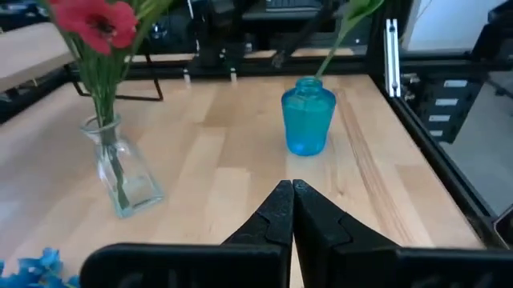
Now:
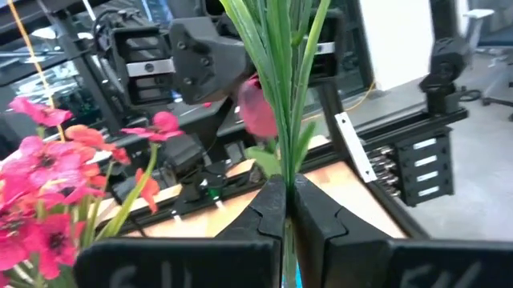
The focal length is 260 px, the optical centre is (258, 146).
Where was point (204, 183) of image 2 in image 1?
[224, 52]
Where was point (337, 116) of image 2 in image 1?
[387, 21]
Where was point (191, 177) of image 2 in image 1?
[214, 39]
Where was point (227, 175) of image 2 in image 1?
[245, 56]
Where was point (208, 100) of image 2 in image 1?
out of view
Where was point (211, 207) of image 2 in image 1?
[223, 79]
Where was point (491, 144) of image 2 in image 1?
[485, 131]
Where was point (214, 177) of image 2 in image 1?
[234, 51]
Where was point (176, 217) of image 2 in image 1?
[186, 76]
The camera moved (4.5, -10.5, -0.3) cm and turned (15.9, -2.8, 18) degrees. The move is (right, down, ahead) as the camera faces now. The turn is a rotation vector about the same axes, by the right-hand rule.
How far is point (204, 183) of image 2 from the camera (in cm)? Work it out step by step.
In image 1: (224, 52)
Lens distortion: small
Without the rotation = (224, 52) rotated by (-15.9, 2.8, -18) degrees = (223, 139)
Parallax in y = 139 - 183 = -44 px
Pixels from centre = 139 - 146 = -7 px
Depth = (focal length * move down - pixels from centre * move ahead) / parallax = (260 * (-10.5) - (-7) * (-0.3)) / (-44) = (-2730 - 2.1) / (-44) = -2732.1 / (-44) = 62.1 cm
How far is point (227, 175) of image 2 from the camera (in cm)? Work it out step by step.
In image 1: (245, 56)
Lens distortion: small
Without the rotation = (245, 56) rotated by (-15.9, 2.8, -18) degrees = (243, 136)
Parallax in y = 136 - 175 = -39 px
Pixels from centre = 136 - 146 = -10 px
Depth = (focal length * move down - pixels from centre * move ahead) / parallax = (260 * (-10.5) - (-10) * (-0.3)) / (-39) = (-2730 - 3) / (-39) = -2733 / (-39) = 70.1 cm
